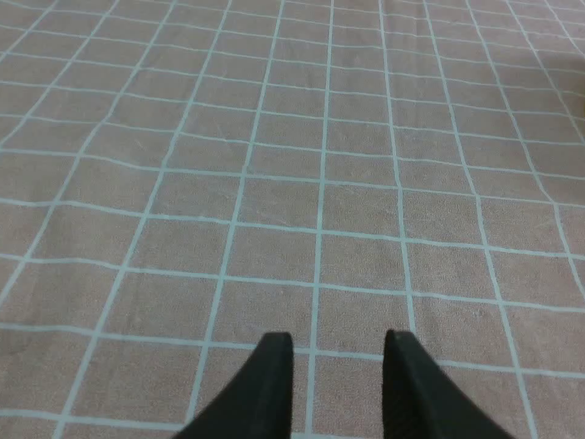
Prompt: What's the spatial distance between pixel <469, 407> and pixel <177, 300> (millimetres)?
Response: ~196 millimetres

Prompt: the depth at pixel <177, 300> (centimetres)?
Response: 26.2 centimetres from the camera.

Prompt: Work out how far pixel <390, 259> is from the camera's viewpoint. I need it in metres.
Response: It's 0.293 metres away.

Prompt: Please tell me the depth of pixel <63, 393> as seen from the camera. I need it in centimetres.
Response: Maybe 22.4 centimetres.

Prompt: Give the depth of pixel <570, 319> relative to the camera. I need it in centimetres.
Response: Approximately 27.2 centimetres.

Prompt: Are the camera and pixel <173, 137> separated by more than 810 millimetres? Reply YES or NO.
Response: NO.

